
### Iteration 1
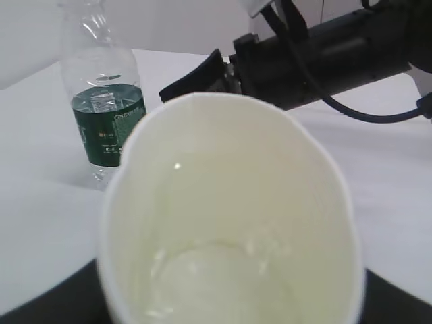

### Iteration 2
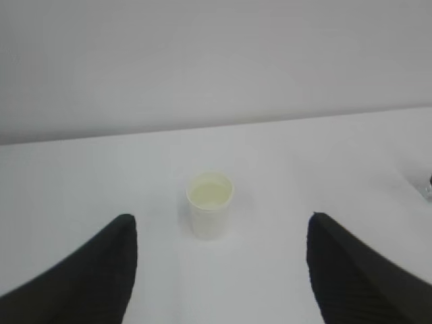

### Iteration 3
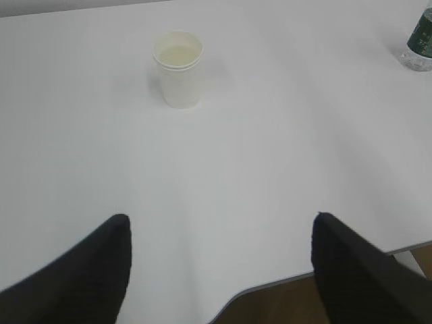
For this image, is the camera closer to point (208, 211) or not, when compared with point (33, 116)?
Yes.
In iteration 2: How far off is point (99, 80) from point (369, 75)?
56.6 cm.
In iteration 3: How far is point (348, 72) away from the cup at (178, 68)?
28.7 cm.
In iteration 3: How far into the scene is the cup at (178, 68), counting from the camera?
41.6 cm.
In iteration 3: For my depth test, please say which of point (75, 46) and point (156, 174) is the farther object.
Point (75, 46).
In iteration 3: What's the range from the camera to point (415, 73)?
54.0 cm.
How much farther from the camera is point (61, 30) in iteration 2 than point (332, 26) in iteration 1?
33.1 cm.
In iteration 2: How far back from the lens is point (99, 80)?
64.3 cm.
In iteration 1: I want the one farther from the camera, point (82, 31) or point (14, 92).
Point (14, 92).
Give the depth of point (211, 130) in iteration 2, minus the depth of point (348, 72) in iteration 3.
17.9 cm.
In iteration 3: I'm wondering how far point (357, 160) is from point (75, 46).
48.1 cm.
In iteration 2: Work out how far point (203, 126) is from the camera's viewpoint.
76.4 cm.
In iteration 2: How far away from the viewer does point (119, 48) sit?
59.9 cm.
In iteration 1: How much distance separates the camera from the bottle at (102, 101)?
24.7 cm.
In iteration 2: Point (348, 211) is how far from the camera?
54.1 cm.
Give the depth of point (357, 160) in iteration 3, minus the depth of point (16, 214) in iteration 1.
15.1 cm.
